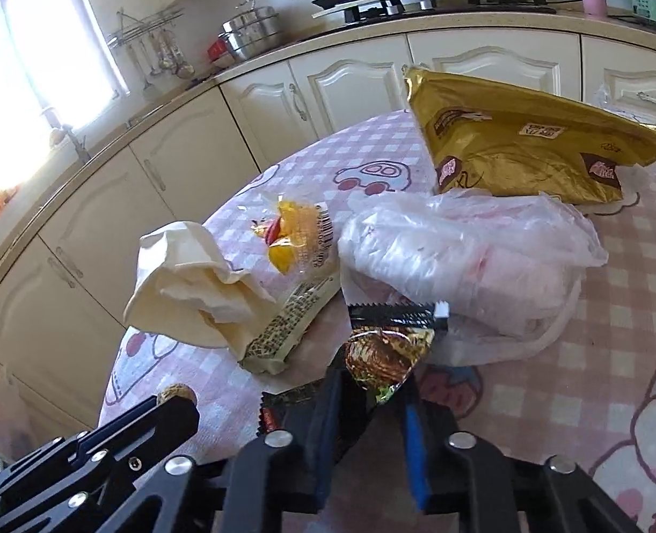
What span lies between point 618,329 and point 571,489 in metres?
0.091

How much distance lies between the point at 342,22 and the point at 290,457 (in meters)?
1.566

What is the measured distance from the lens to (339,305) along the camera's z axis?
164 mm

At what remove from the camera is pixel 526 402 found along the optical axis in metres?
0.099

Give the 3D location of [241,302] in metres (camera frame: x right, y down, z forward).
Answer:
(-0.039, 0.015, 0.144)

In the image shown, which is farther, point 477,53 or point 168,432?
point 477,53

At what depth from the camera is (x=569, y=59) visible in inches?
17.64

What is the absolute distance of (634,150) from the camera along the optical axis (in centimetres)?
10.3

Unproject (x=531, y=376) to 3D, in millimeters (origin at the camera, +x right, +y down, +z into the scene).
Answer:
(78, 42, 105)

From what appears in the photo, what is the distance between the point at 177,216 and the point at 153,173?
0.644 ft

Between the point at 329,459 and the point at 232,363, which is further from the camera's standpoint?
the point at 232,363

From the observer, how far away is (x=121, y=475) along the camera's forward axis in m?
0.079

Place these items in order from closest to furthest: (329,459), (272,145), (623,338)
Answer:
(329,459) < (623,338) < (272,145)

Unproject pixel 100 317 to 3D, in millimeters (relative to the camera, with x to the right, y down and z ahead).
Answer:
(-827, 159, 977)

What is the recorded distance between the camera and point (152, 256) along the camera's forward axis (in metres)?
0.144

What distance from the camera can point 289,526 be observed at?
96 millimetres

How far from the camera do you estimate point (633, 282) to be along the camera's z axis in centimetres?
10.9

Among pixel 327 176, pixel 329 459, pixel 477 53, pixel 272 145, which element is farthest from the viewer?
pixel 272 145

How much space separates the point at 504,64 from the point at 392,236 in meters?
0.712

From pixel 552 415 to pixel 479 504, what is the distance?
0.066 m

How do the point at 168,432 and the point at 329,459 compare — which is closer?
the point at 329,459

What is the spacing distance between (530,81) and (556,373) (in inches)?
28.66

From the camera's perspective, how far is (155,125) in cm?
100.1
